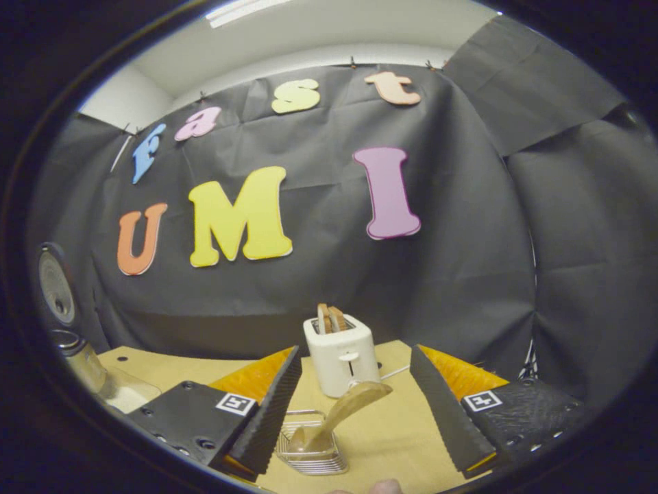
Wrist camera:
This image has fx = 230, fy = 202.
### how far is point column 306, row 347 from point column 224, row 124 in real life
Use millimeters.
1007 mm

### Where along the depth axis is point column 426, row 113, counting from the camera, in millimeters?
644 mm

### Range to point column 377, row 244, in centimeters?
61.2 cm

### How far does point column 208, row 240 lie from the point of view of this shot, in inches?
25.2 in

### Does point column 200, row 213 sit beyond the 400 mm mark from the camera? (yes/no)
yes

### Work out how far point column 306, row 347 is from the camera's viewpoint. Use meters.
0.596 m

